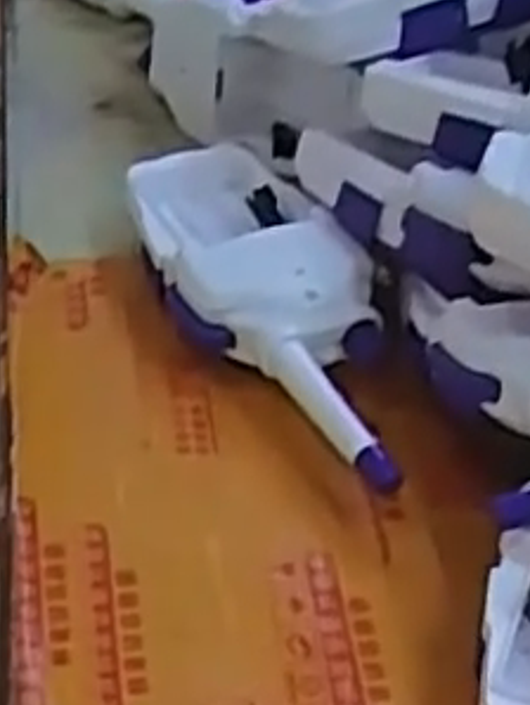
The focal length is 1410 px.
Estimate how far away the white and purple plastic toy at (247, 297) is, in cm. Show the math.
Edge pixels: (135, 165), (393, 488)
Real size ≈ 13.7 cm
Size in pixels = √((393 - 135)² + (488 - 165)²) = 413 px
Distance = focal length · real size / size in pixels = 1410 · 13.7 / 413 = 46.8 cm
